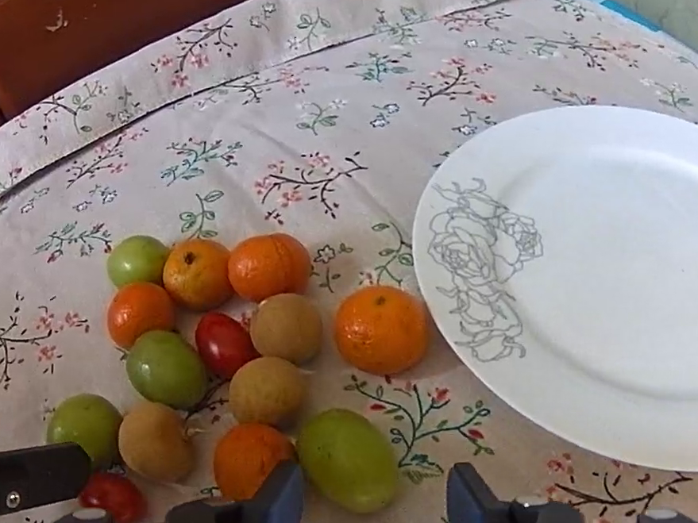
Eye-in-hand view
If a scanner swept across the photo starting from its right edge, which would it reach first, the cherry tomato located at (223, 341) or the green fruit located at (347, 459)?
the green fruit
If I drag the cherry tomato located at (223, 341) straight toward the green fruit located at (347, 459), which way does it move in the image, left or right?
right
